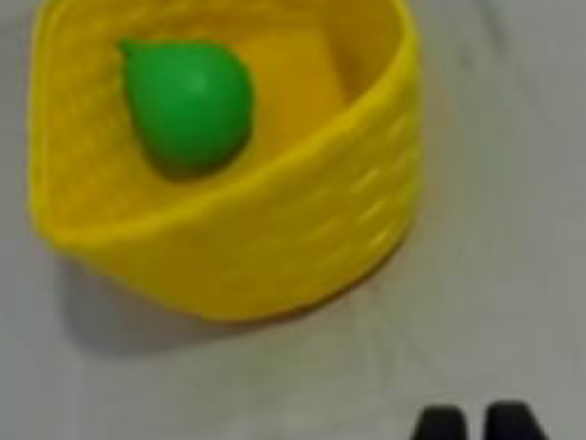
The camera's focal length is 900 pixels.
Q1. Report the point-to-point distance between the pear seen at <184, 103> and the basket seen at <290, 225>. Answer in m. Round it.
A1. 0.13 m.

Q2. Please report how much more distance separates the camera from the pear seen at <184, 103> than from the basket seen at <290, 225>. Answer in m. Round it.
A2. 0.10 m.

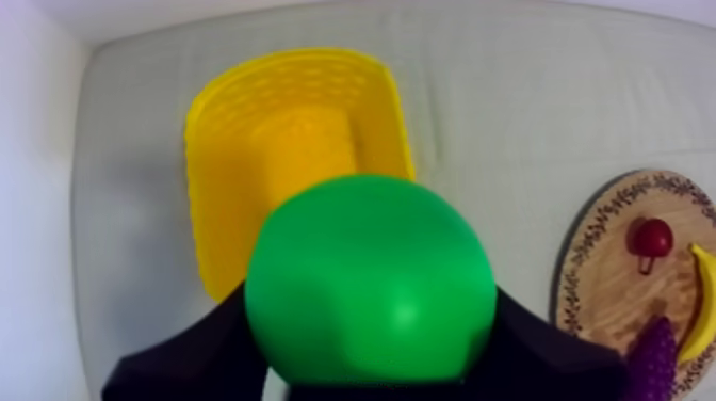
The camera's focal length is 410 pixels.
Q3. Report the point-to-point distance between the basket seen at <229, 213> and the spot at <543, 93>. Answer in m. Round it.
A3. 0.39 m.

